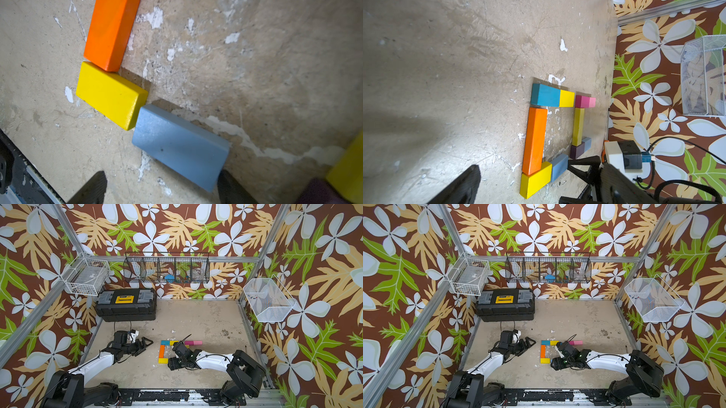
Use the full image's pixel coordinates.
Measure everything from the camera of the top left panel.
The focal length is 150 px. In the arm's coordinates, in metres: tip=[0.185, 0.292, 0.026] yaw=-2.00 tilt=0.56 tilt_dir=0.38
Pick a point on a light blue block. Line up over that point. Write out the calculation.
Light blue block: pixel (180, 146)
Going straight down, the gripper lands at: (171, 164)
Error right in the image ≈ 0.011 m
Error up in the image ≈ 0.022 m
Image right, in the arm's axes = (cos(yaw), sin(yaw)) = (cos(-2.00), sin(-2.00)) = (-0.416, -0.909)
Image up, in the arm's axes = (-sin(yaw), cos(yaw)) = (0.909, -0.416)
Move = error right · image right + error up · image up = 0.011 · (-0.416, -0.909) + 0.022 · (0.909, -0.416) = (0.015, -0.019) m
Target = tip + move = (0.185, 0.292) + (0.015, -0.019) = (0.200, 0.273) m
Distance to move = √(0.015² + (-0.019)²) = 0.024 m
Lined up before the move (within 0.02 m)? 0.024 ≥ 0.02, so no
